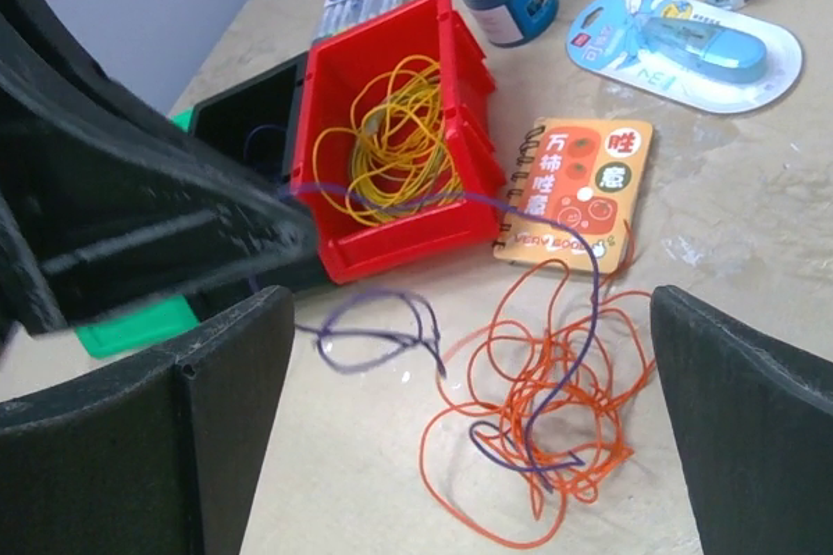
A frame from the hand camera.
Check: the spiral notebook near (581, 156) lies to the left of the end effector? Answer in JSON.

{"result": false}

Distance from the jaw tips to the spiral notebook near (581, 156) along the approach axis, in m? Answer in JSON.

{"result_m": 0.195}

